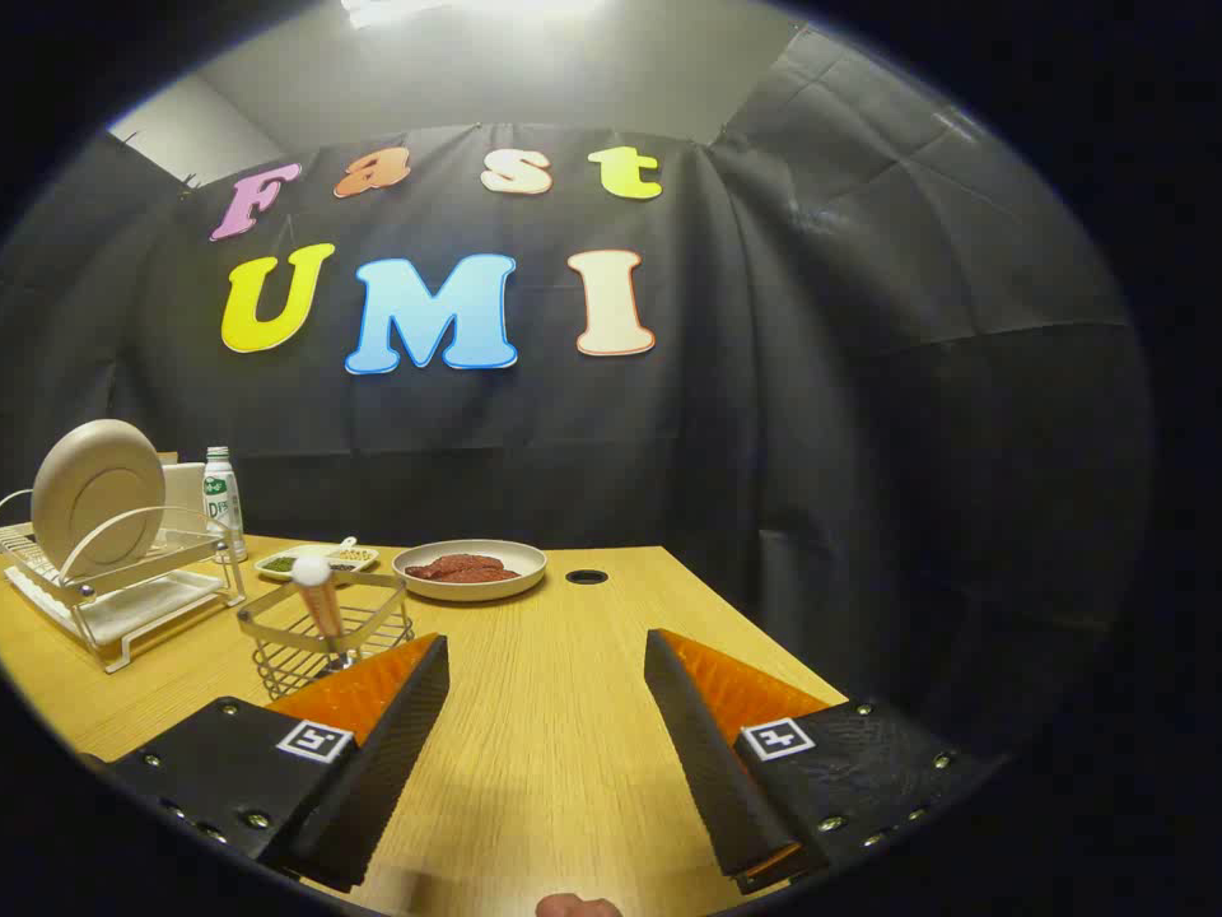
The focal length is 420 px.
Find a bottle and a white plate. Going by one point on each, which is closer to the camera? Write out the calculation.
Bottle: at (223, 507), depth: about 46.9 cm
White plate: at (518, 555), depth: about 55.5 cm
Compare the depths: 46.9 < 55.5
Answer: bottle
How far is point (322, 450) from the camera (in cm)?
74.3
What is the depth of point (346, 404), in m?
0.748
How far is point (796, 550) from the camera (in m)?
0.660
